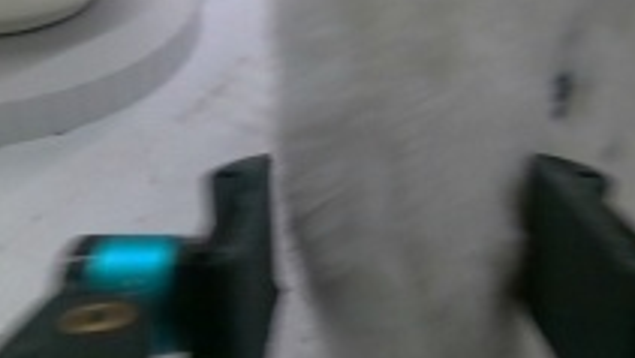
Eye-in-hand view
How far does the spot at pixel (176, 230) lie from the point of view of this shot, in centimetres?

Roughly 18.7 centimetres from the viewpoint.

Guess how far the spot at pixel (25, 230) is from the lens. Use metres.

Looks like 0.180 metres.

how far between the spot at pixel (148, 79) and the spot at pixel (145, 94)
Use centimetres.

0.5 centimetres

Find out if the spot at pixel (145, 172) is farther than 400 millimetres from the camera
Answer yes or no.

no

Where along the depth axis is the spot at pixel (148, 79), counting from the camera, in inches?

Looks like 9.1 inches.

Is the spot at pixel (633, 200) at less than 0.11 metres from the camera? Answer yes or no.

no

